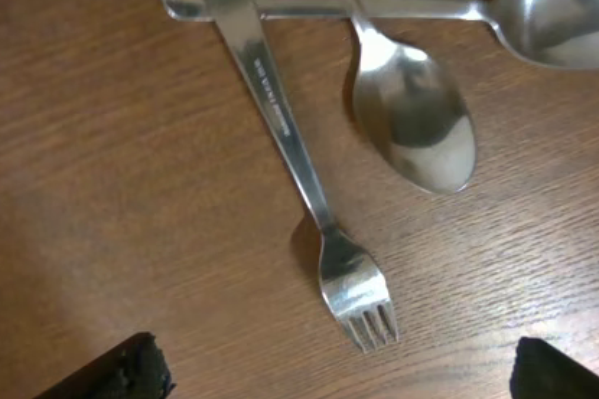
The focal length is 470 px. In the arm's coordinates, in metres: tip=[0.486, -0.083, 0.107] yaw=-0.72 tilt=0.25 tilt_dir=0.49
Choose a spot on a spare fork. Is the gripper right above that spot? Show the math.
Spare fork: pixel (311, 203)
Where the gripper would land: (313, 219)
Offset right in the image ≈ -0.001 m
Offset up in the image ≈ 0.007 m
Image right, in the arm's axes = (cos(yaw), sin(yaw)) = (cos(-0.72), sin(-0.72)) = (0.752, -0.659)
Image up, in the arm's axes = (-sin(yaw), cos(yaw)) = (0.659, 0.752)
Move = offset right · image right + offset up · image up = -0.001 · (0.752, -0.659) + 0.007 · (0.659, 0.752) = (0.004, 0.006) m
Goal = tip + move = (0.486, -0.083) + (0.004, 0.006) = (0.490, -0.077) m
Length of the move = √(0.004² + 0.006²) = 0.007 m
Lined up (within 0.02 m)? 0.007 < 0.02, so yes
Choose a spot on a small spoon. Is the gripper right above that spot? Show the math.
Small spoon: pixel (414, 110)
Where the gripper would land: (313, 219)
Offset right in the image ≈ 0.037 m
Offset up in the image ≈ 0.047 m
Image right, in the arm's axes = (cos(yaw), sin(yaw)) = (cos(-0.72), sin(-0.72)) = (0.752, -0.659)
Image up, in the arm's axes = (-sin(yaw), cos(yaw)) = (0.659, 0.752)
Move = offset right · image right + offset up · image up = 0.037 · (0.752, -0.659) + 0.047 · (0.659, 0.752) = (0.059, 0.011) m
Goal = tip + move = (0.486, -0.083) + (0.059, 0.011) = (0.545, -0.072) m
Length of the move = √(0.059² + 0.011²) = 0.060 m
Lined up (within 0.02 m)? 0.060 ≥ 0.02, so no
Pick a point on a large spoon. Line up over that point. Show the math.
Large spoon: pixel (570, 12)
Where the gripper would land: (313, 219)
Offset right in the image ≈ 0.101 m
Offset up in the image ≈ 0.085 m
Image right, in the arm's axes = (cos(yaw), sin(yaw)) = (cos(-0.72), sin(-0.72)) = (0.752, -0.659)
Image up, in the arm's axes = (-sin(yaw), cos(yaw)) = (0.659, 0.752)
Move = offset right · image right + offset up · image up = 0.101 · (0.752, -0.659) + 0.085 · (0.659, 0.752) = (0.132, -0.003) m
Goal = tip + move = (0.486, -0.083) + (0.132, -0.003) = (0.618, -0.086) m
Length of the move = √(0.132² + (-0.003)²) = 0.132 m
Lined up before the move (within 0.02 m)? 0.132 ≥ 0.02, so no
